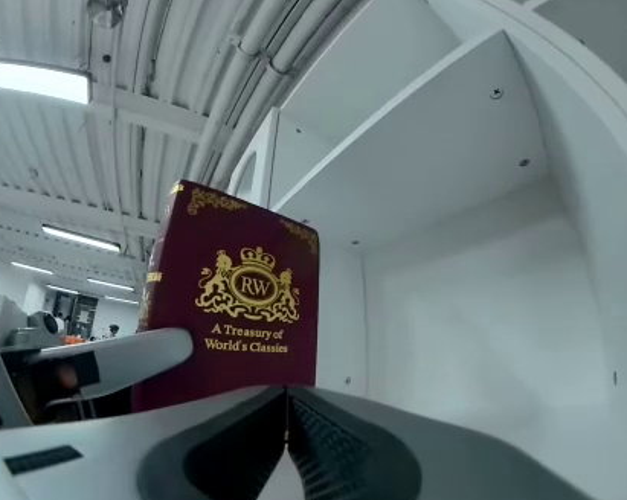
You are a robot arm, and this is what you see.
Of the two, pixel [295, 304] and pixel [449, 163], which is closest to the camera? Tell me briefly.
The closer one is pixel [295, 304].

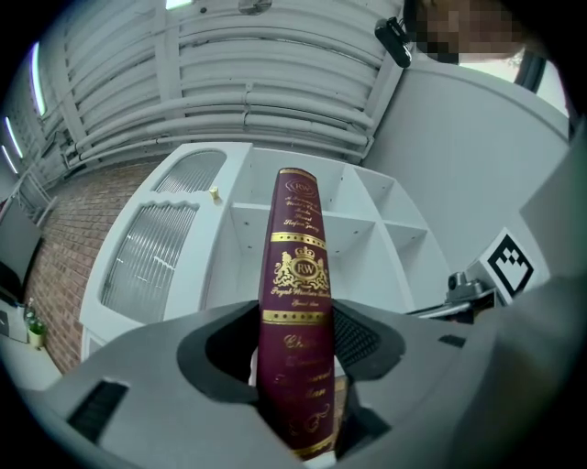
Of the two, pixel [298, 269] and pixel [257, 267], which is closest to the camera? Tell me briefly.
The closer one is pixel [298, 269].

